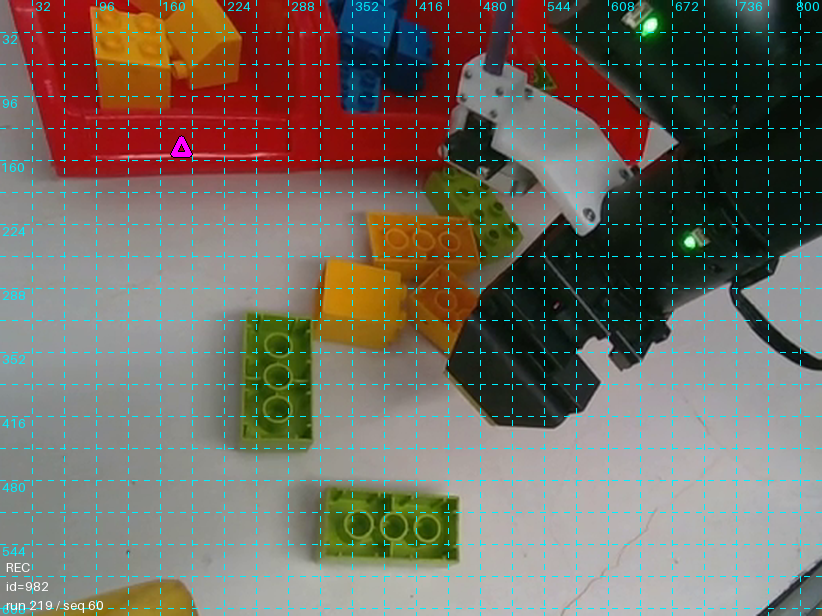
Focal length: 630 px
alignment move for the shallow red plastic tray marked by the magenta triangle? That's 15.4 cm to the left and 4.5 cm up.
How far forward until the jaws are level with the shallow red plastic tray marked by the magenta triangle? Looks like 24.4 cm.
